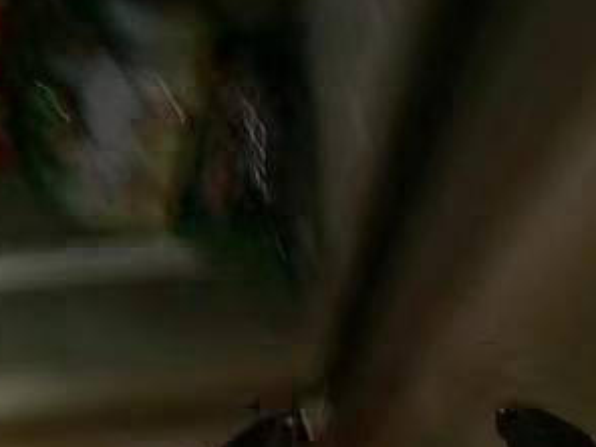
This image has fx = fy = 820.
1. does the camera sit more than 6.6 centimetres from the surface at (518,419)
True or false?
True.
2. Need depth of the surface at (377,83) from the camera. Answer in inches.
Approximately 12.8 inches.
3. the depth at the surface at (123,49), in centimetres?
Approximately 53.3 centimetres.
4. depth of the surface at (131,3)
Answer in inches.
Approximately 21.2 inches.
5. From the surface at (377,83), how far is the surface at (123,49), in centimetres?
Approximately 25.8 centimetres.
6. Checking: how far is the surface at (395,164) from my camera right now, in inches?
Approximately 14.6 inches.
